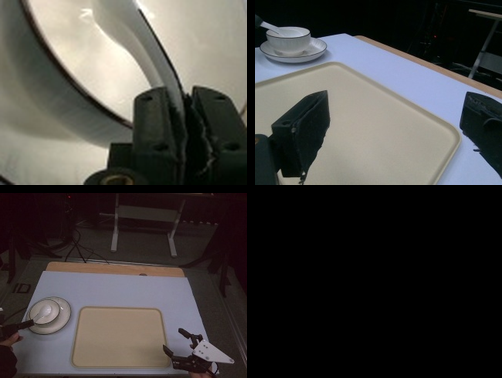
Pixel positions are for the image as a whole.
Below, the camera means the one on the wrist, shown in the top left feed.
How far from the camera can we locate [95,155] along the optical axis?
0.181 meters

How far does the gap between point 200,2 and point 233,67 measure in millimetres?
36

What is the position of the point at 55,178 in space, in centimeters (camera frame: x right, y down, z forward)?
(-2.7, 3.4, 15.6)

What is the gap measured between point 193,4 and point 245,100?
0.178ft

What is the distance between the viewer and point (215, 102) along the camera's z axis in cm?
10.0

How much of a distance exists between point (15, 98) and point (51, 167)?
3.5cm

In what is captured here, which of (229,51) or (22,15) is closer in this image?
(22,15)

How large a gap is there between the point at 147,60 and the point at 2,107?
0.249 ft

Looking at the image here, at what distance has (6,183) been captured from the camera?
0.135 metres

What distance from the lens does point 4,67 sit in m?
0.174

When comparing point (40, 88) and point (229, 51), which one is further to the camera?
point (229, 51)

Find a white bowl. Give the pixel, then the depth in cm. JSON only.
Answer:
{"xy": [193, 8], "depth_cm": 18.7}

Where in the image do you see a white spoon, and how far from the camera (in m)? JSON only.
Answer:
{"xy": [130, 19], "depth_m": 0.122}

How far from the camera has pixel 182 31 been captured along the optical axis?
7.36 inches

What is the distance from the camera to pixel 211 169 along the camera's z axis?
77mm

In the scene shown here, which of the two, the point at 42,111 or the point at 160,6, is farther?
the point at 160,6

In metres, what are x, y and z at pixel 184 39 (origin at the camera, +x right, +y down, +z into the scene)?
(0.029, -0.025, 0.186)

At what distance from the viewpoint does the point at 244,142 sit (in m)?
0.081

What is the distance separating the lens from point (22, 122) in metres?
0.168
